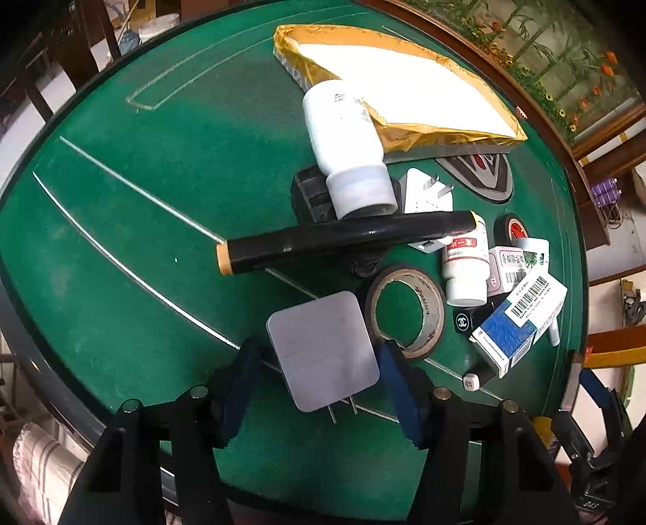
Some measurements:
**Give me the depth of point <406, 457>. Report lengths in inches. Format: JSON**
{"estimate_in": 5.0}

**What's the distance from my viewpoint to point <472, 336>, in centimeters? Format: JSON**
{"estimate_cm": 13.6}

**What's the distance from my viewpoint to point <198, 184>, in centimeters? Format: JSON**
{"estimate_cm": 13.0}

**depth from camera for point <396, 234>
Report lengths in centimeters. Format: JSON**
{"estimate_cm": 11.0}

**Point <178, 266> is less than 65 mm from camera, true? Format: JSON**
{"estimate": false}

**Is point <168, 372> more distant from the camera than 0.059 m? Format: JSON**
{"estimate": true}

